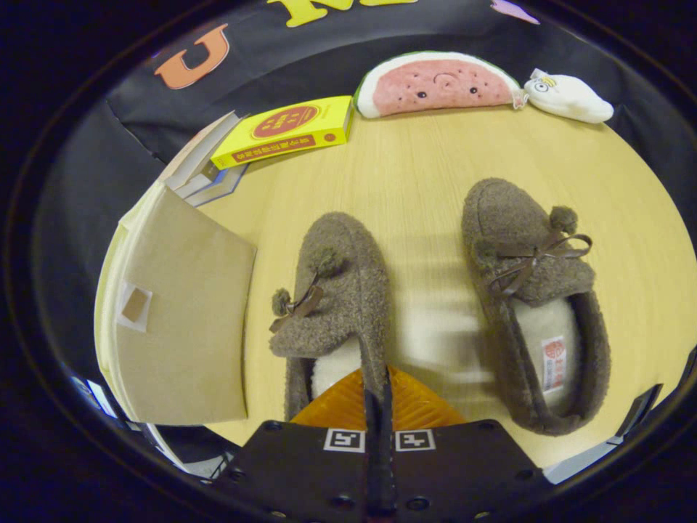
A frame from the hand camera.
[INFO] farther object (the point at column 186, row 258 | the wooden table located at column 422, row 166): wooden table located at column 422, row 166
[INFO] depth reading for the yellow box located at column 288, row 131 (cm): 33.1
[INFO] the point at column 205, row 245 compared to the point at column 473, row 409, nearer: point at column 473, row 409
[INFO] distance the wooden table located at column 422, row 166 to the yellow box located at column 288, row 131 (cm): 24.2
